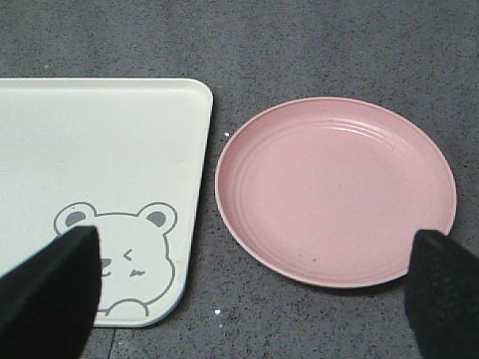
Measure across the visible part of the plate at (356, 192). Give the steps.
Physical span: about 19.4 cm
Opposite edges: (216, 192), (455, 192)
Span in the image = 455 - 216 = 239 px
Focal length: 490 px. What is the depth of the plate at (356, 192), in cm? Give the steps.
Distance = focal length * physical span / span in the image = 490 * 19.4 / 239 = 39.8 cm
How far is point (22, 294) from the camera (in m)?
0.085
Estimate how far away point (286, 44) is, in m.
0.598
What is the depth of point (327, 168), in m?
0.452
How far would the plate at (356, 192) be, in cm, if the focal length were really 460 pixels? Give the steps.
Distance = focal length * physical span / span in the image = 460 * 19.4 / 239 = 37.3 cm
